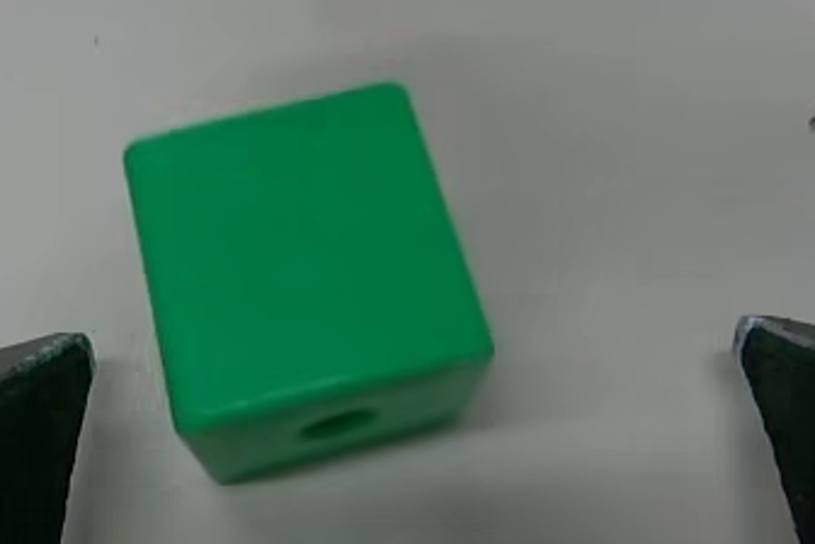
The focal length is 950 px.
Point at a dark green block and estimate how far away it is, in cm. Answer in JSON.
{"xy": [316, 307], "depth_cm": 8.5}
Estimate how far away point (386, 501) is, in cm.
10.2
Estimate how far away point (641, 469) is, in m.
0.101
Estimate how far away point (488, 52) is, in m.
0.120
